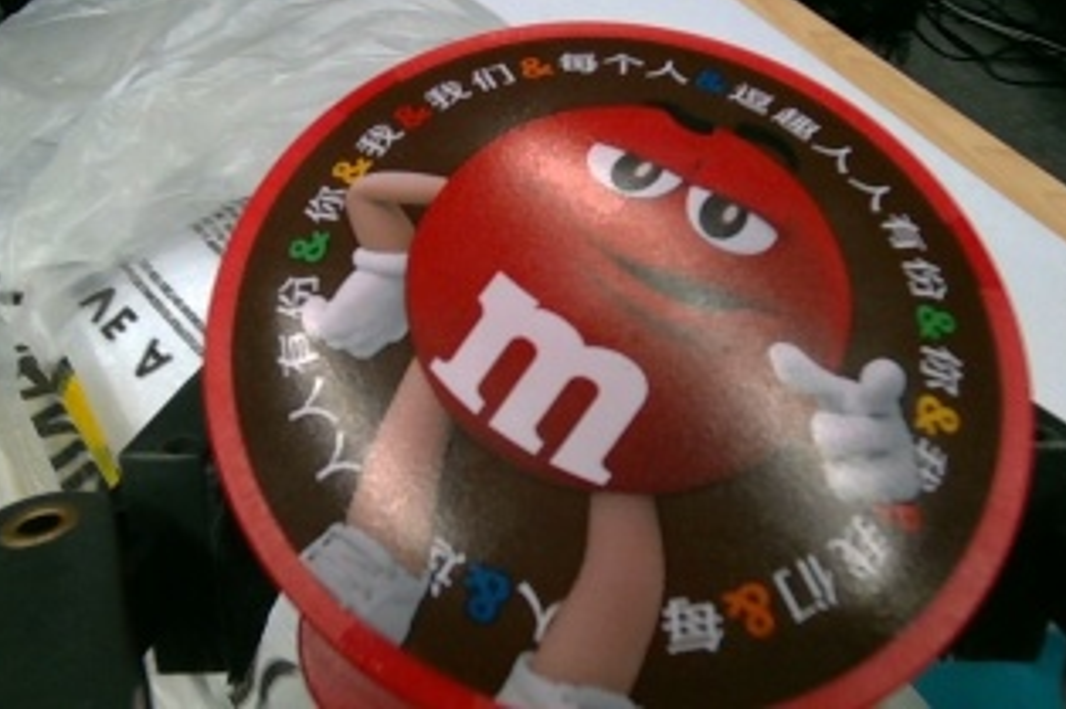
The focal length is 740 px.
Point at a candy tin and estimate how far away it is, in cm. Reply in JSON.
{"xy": [619, 388], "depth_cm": 4.9}
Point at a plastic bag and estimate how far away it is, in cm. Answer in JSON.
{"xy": [127, 100], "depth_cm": 27.2}
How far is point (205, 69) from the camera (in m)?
0.277
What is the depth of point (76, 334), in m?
0.287
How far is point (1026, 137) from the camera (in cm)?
141.1
